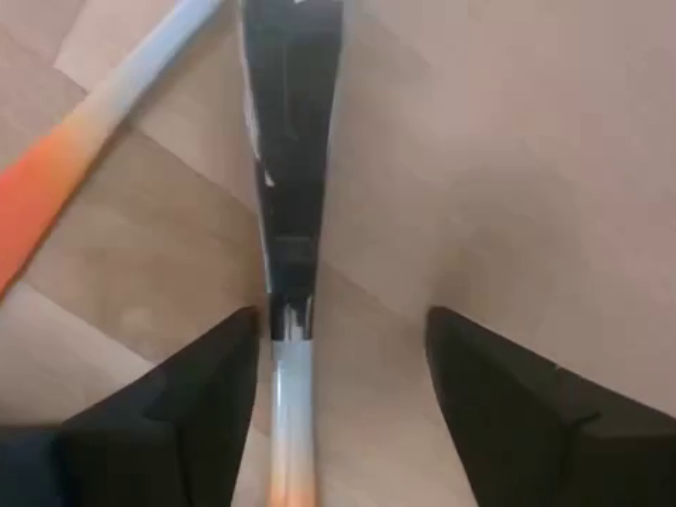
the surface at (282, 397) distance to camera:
109 millimetres.
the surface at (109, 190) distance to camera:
98 millimetres.
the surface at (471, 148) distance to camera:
96 millimetres.
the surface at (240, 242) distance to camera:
102 millimetres.
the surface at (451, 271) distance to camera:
104 millimetres.
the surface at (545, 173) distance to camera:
97 millimetres.
